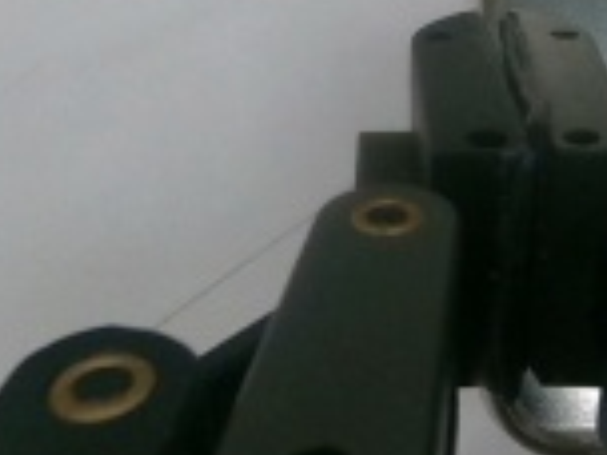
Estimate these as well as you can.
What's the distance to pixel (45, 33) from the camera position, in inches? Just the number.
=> 11.0
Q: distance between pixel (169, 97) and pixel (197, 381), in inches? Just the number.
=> 7.9
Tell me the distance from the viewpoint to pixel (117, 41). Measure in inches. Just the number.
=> 10.9
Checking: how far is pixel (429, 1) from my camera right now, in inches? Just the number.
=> 11.3
